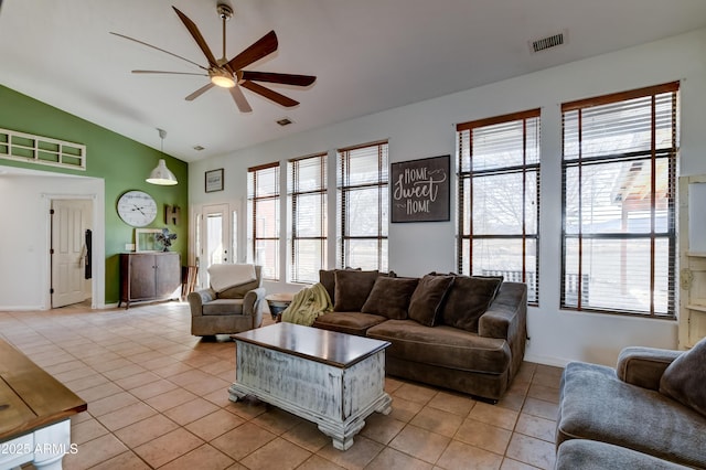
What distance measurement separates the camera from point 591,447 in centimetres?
123

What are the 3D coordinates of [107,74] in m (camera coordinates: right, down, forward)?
(-3.22, -2.11, 4.43)

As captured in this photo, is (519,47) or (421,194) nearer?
(519,47)

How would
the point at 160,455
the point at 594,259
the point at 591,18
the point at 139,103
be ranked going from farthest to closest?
the point at 139,103
the point at 594,259
the point at 591,18
the point at 160,455

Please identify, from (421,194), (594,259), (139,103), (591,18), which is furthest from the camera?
(139,103)

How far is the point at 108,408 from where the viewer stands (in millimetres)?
2553

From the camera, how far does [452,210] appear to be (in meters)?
3.96

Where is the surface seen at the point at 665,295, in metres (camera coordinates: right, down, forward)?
(2.75, 0.53, 2.96)

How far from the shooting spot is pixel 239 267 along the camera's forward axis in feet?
15.6

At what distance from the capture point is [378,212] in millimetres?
4656

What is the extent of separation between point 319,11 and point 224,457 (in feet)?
11.1

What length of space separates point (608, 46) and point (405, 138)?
6.97 feet

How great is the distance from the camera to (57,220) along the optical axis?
6496 millimetres

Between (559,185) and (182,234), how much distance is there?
7.15m

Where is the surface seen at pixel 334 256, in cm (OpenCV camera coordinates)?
(-27, 32, 505)

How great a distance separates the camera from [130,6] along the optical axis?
317cm

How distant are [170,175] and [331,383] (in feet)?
17.4

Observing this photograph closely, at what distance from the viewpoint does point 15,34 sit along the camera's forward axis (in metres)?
3.90

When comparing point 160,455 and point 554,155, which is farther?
point 554,155

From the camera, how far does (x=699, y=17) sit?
105 inches

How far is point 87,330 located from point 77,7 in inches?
157

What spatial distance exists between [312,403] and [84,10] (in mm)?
4273

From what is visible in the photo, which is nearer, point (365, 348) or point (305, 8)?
point (365, 348)
